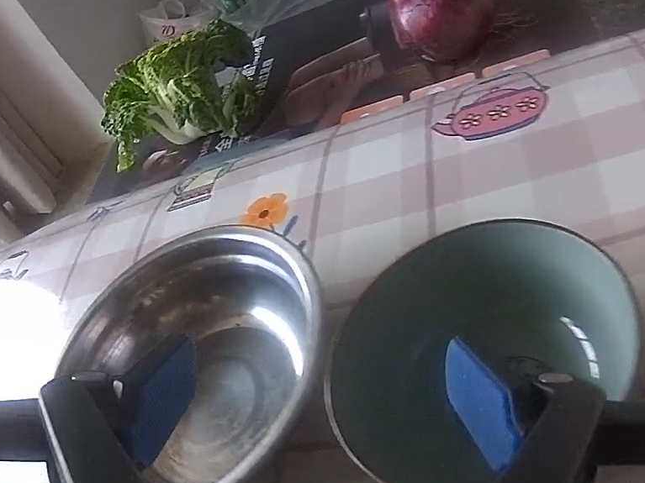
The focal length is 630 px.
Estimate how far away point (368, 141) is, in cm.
41.4
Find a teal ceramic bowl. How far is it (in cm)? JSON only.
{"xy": [541, 299], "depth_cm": 23.9}
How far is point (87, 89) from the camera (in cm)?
167.2
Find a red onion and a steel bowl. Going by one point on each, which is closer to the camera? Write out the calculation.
Red onion: at (442, 3), depth ≈ 46.7 cm
Steel bowl: at (236, 288), depth ≈ 33.6 cm
Comparison: 33.6 < 46.7
Closer to the camera: steel bowl
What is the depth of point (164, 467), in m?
0.295
